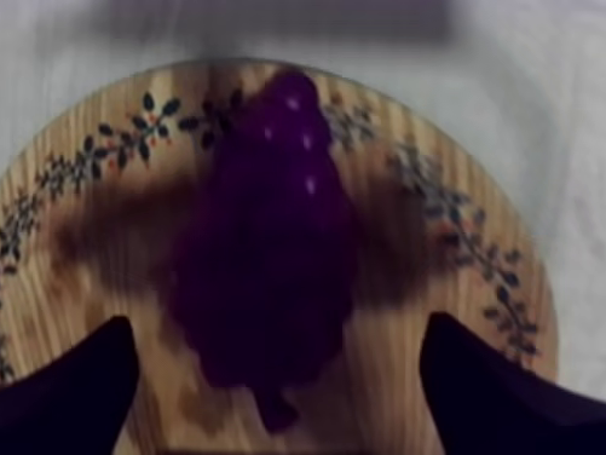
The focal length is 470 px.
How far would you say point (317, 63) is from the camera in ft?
0.59

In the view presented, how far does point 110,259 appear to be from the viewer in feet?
0.66

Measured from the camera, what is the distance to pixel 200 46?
180 mm

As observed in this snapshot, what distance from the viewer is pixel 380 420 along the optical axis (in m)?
0.21

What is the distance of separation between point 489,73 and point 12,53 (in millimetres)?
216

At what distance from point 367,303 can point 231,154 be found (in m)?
0.09

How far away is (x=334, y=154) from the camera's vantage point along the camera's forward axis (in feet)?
0.59

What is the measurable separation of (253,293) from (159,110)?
0.283 ft

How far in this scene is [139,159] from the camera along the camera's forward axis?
0.611 ft

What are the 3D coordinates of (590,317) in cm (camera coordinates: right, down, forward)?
(14.2, 4.4, 19.8)

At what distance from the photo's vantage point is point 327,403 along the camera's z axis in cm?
21.1

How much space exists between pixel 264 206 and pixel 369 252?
2.39 inches

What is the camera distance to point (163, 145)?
0.605 ft

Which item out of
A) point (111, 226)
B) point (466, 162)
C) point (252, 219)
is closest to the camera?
point (252, 219)

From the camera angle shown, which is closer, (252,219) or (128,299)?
(252,219)

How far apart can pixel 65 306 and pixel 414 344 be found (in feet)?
0.54

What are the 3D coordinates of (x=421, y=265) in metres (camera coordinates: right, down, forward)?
(0.049, 0.016, 0.189)

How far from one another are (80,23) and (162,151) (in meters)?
0.07

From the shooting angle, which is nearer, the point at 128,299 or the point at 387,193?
the point at 387,193

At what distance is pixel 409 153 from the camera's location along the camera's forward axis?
0.578ft

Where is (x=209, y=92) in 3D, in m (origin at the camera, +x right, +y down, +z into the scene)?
(-0.037, -0.053, 0.178)

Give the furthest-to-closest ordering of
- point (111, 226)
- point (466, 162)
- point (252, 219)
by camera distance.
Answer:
point (111, 226) > point (466, 162) > point (252, 219)

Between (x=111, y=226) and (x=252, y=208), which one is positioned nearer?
(x=252, y=208)
